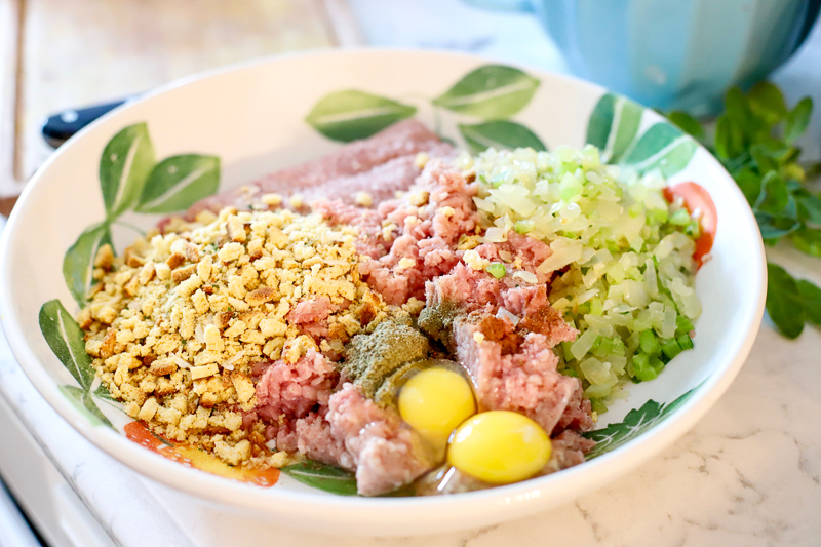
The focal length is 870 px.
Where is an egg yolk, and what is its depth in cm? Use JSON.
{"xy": [500, 446], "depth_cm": 30.3}
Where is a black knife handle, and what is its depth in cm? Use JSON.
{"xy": [73, 121], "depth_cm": 45.2}
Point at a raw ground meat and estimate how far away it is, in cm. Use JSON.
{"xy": [432, 276], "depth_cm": 36.4}
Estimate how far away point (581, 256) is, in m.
0.358
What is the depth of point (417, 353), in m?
0.334
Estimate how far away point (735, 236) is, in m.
0.360
